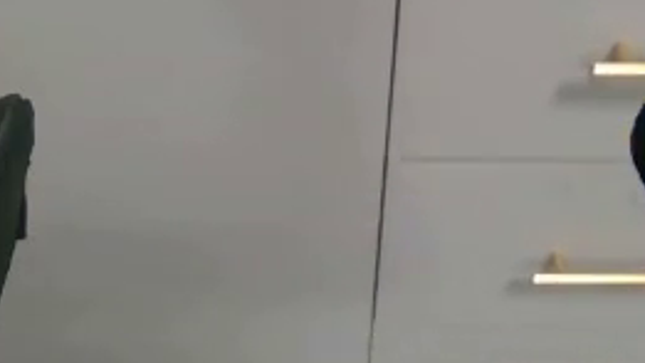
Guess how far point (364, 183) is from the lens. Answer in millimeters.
~615 mm.

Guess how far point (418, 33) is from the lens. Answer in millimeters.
~516 mm.

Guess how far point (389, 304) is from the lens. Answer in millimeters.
~726 mm.

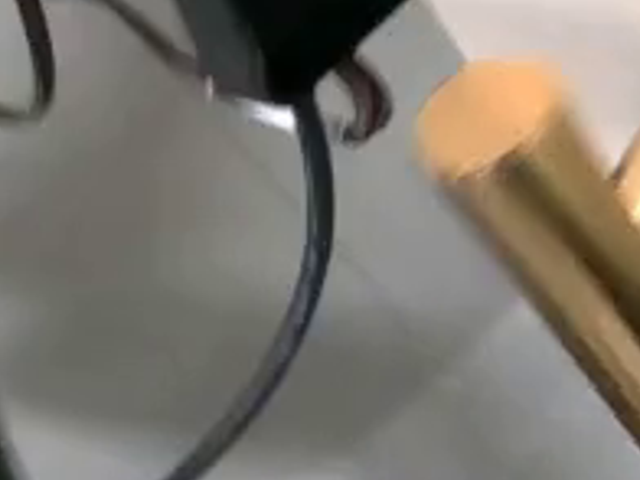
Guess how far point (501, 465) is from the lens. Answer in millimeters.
~856 mm.

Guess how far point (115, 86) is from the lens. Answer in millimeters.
~631 mm.

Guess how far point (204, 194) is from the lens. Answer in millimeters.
~701 mm.

